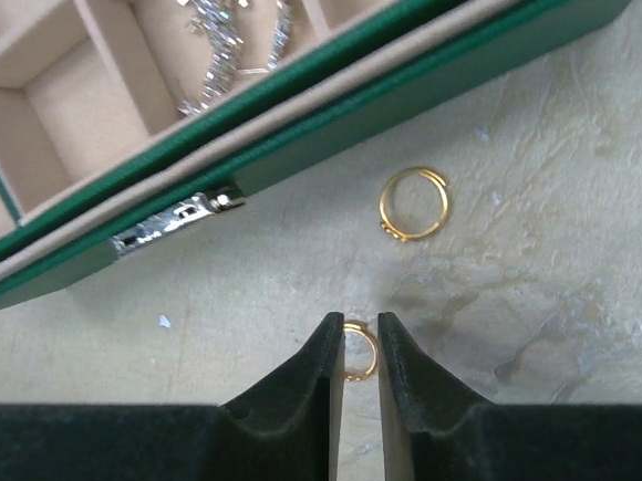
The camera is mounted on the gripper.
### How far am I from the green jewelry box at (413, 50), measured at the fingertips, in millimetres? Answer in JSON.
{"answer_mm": 86}

